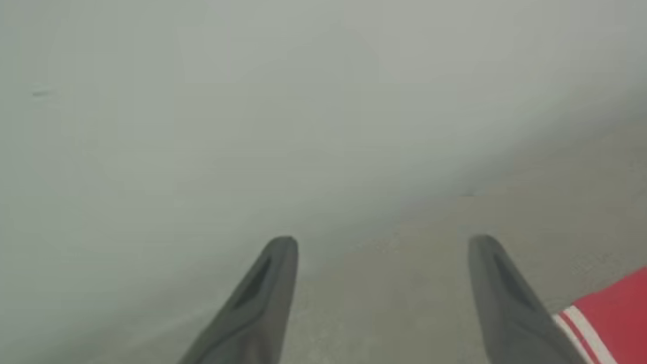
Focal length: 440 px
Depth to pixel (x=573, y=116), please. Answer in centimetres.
roughly 54.2 centimetres

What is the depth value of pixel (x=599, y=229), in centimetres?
roughly 35.3 centimetres

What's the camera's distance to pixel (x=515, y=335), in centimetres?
roughly 7.1 centimetres

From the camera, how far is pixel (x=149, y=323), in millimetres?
roughly 556 millimetres

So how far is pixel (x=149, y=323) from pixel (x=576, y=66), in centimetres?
roughly 61.4 centimetres

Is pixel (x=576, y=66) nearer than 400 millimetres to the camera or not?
no

